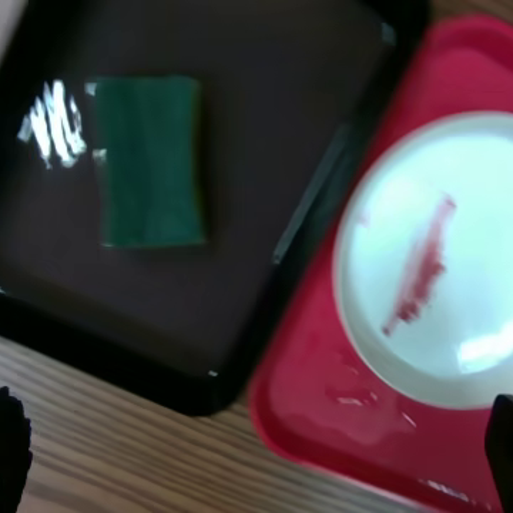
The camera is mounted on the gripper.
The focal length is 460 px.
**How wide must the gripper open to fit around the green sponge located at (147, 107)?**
5.3 centimeters

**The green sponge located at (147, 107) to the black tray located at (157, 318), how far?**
12.6 centimeters

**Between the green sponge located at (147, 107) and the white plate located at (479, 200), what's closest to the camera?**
the green sponge

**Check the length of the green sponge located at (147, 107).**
8.9 centimeters

